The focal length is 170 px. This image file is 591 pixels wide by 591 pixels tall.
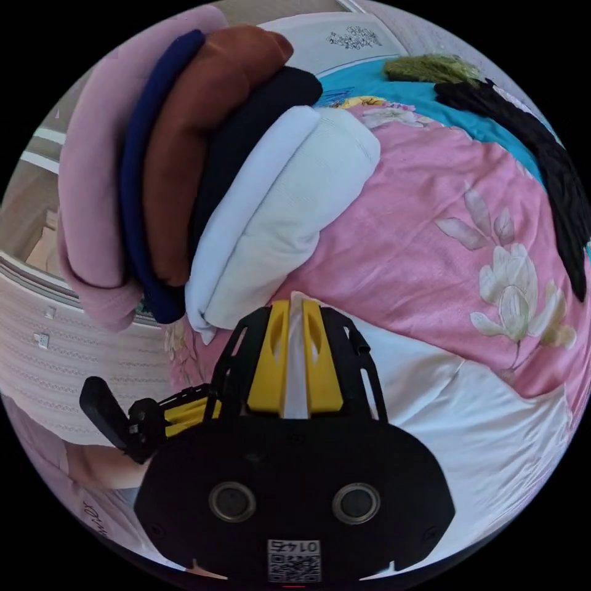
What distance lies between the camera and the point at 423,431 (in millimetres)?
87

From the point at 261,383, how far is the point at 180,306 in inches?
6.38

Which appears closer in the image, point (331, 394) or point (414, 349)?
point (331, 394)

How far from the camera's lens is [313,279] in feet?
0.55

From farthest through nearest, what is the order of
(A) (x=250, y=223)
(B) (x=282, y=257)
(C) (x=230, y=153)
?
(B) (x=282, y=257) → (A) (x=250, y=223) → (C) (x=230, y=153)

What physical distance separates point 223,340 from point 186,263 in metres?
0.12

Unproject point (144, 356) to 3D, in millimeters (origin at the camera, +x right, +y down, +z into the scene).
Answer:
(-1174, 423, 995)

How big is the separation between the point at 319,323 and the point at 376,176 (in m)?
0.17

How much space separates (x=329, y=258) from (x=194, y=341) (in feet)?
0.82

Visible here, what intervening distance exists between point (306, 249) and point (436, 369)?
0.497ft

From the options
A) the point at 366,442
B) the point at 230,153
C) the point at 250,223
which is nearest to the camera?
the point at 366,442

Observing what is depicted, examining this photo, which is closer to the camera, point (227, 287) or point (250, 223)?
point (250, 223)

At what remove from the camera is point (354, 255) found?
148mm

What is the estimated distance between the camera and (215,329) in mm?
221

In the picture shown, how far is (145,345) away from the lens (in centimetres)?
104.6

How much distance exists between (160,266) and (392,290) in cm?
19.1

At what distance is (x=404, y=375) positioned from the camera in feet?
0.35

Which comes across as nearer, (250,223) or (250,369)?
(250,369)

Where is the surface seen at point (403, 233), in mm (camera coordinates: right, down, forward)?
(92, -58, 125)

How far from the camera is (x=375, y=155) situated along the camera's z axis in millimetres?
118

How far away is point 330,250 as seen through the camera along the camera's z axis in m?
0.16

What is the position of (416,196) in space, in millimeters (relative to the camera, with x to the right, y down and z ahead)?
(112, -97, 119)

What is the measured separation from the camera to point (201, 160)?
0.09 m
